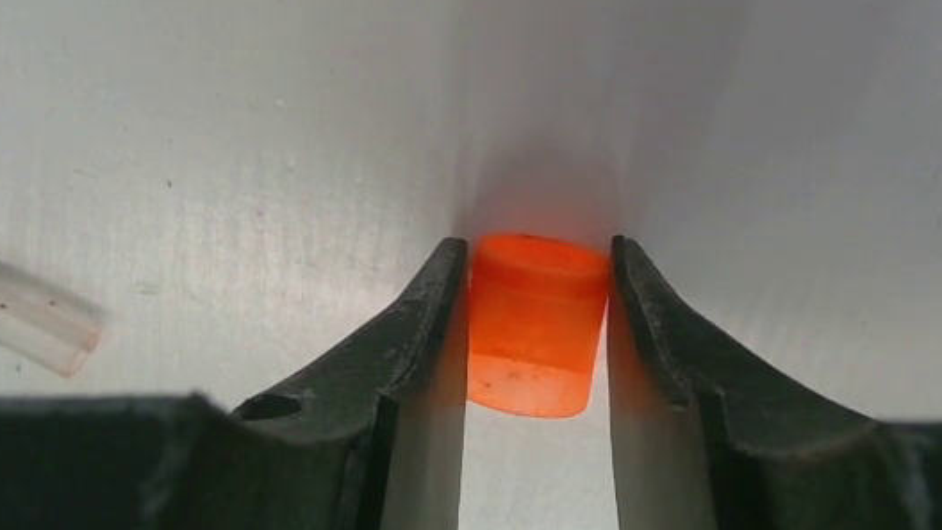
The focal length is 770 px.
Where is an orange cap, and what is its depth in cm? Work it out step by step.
Location: (536, 297)
Edges: (517, 412), (546, 239)
Apparent span = √((546 − 517)² + (412 − 239)²) = 175 px
Actual span ≈ 3.3 cm
Depth = focal length × actual span ÷ apparent span = 770 × 3.3 ÷ 175 = 14.5 cm
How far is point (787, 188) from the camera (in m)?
0.148
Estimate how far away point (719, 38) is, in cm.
13.9
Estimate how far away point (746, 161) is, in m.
0.146
